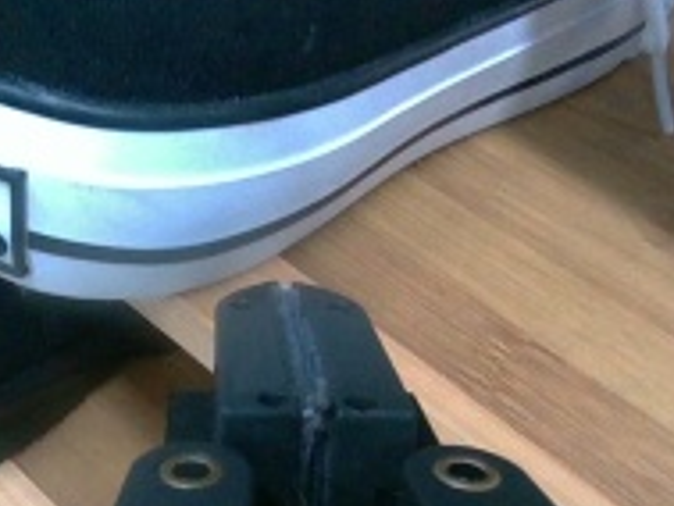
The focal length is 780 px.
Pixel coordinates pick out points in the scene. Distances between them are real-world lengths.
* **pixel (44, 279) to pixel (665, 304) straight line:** 110 millimetres.
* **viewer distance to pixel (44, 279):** 103 millimetres.
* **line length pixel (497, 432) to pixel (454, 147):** 72 millimetres.
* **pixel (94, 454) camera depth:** 287 millimetres.
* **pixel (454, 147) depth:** 169 millimetres.
